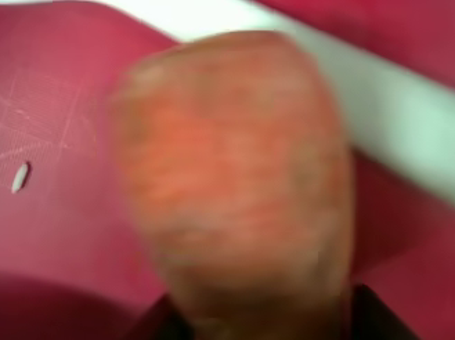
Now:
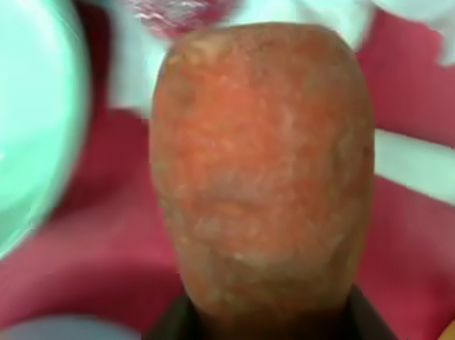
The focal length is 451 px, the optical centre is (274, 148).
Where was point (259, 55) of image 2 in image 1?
moved
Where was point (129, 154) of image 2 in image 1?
out of view
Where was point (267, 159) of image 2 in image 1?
moved
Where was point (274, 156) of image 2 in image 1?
moved
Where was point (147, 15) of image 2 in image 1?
out of view
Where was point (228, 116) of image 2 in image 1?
moved
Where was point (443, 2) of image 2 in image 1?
out of view
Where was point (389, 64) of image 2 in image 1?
out of view
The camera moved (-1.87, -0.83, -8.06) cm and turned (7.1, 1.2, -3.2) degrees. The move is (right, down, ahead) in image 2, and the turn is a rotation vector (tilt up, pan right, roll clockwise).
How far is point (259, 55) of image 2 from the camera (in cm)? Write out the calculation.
Match in image 1: it moved, so can't triangulate
Depth ≈ 6.3 cm
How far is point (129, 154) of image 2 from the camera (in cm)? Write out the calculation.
Match in image 1: out of view, so can't triangulate
Depth ≈ 16.7 cm
